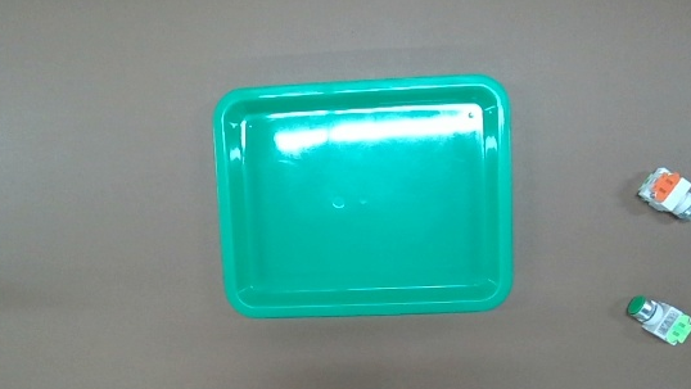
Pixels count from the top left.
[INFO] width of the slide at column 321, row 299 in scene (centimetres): not in view
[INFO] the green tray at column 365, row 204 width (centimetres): 33.2
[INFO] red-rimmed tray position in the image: no red-rimmed tray in this image
